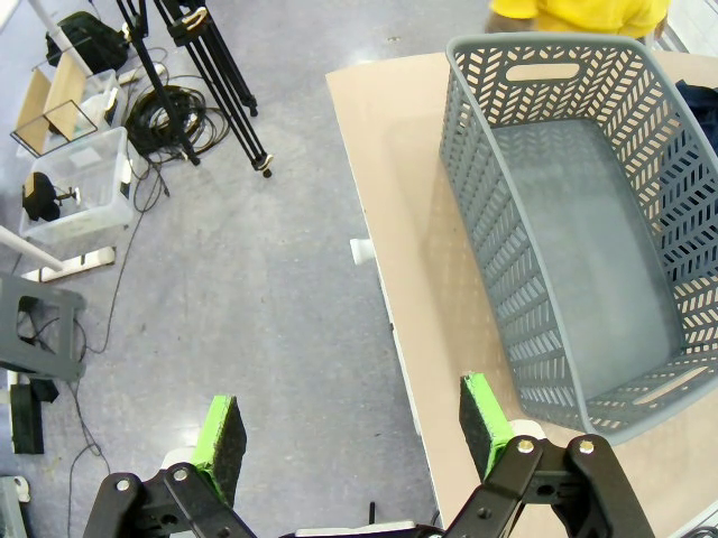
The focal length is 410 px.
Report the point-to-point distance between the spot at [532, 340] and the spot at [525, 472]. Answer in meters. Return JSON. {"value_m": 0.185}
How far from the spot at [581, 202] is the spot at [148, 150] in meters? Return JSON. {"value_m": 1.590}
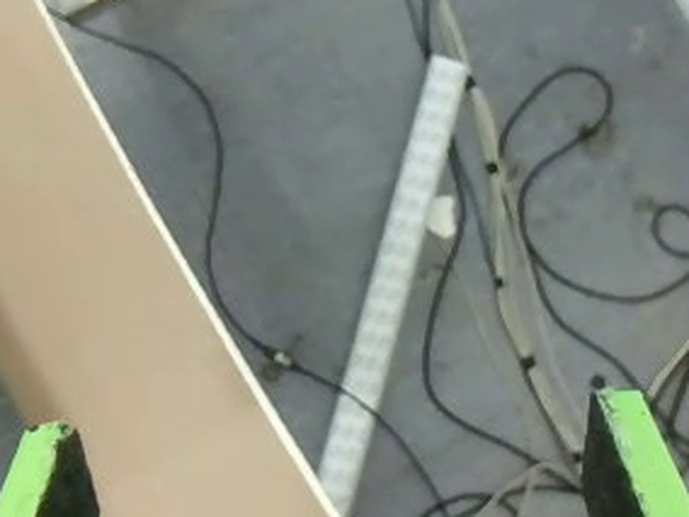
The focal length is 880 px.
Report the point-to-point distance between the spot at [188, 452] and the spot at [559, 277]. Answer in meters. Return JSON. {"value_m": 1.021}
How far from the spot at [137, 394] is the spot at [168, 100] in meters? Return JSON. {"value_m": 0.974}
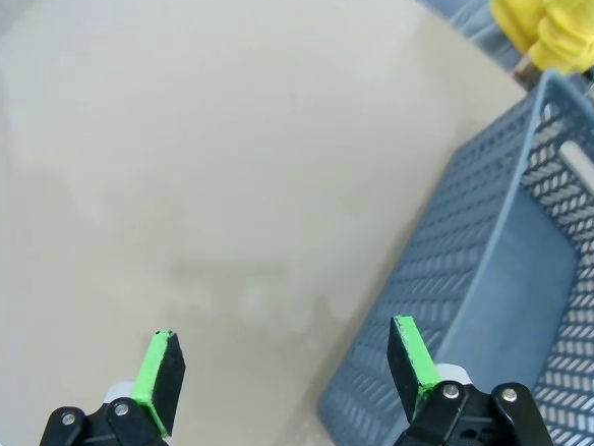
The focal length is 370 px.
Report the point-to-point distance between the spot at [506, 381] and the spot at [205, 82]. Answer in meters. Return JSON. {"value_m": 0.381}
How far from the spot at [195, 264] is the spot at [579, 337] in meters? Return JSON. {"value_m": 0.363}
